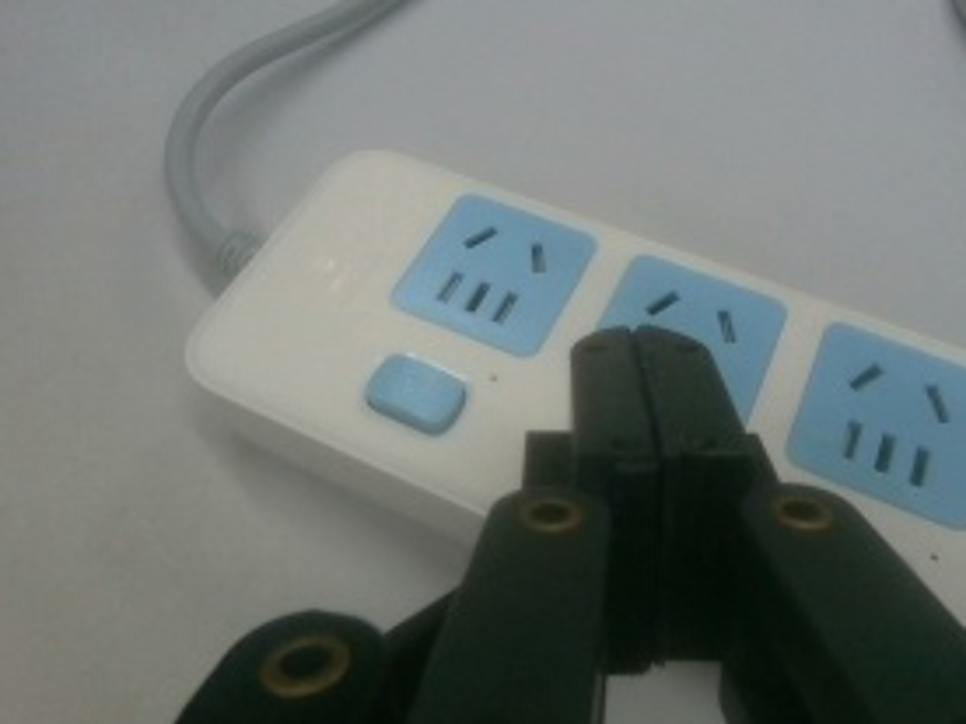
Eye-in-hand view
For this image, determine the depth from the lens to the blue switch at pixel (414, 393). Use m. The depth is 0.144 m.
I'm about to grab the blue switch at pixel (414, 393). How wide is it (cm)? Around 1.2 cm across.
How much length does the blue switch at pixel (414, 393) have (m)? I make the blue switch at pixel (414, 393) about 0.019 m.
